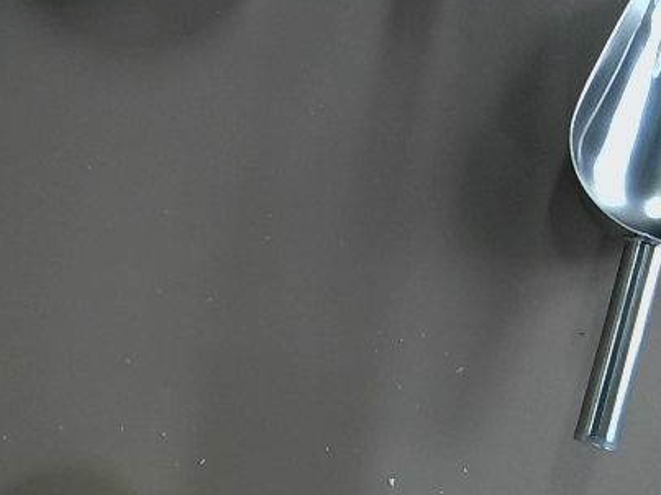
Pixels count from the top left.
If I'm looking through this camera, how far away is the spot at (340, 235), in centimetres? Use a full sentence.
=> In camera coordinates, the spot at (340, 235) has a depth of 39.6 cm.
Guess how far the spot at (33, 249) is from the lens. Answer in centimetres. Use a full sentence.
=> The distance between the lens and the spot at (33, 249) is 41.3 cm.
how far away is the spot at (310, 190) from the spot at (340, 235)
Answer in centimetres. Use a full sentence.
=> As the crow flies, the spot at (340, 235) to the spot at (310, 190) is 2.8 cm.
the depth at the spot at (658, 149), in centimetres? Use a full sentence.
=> Measured from the camera, the spot at (658, 149) is 36.1 cm away.
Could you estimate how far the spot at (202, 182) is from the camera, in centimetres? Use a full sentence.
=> Along the camera's viewing axis, the spot at (202, 182) is 40.7 cm out.
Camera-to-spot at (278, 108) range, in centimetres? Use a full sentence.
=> The camera depth at the spot at (278, 108) is 40.6 cm.
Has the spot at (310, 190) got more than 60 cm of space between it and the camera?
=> no
